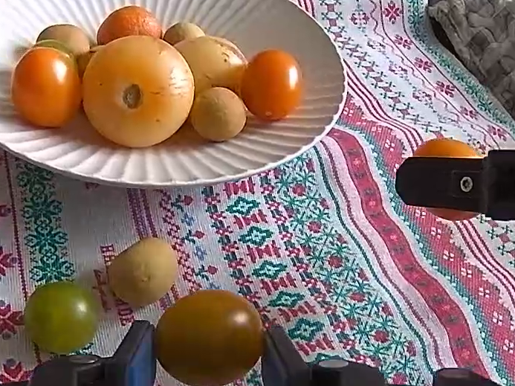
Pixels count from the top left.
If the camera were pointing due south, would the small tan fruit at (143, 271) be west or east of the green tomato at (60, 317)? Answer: West.
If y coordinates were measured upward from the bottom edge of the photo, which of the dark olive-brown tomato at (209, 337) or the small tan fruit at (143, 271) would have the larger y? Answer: The small tan fruit.
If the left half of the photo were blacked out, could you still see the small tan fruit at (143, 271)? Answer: No.
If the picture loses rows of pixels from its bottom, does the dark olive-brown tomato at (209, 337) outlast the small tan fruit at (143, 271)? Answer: No.
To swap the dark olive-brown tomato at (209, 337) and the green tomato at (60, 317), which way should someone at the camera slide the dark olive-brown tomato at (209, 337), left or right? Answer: Left.
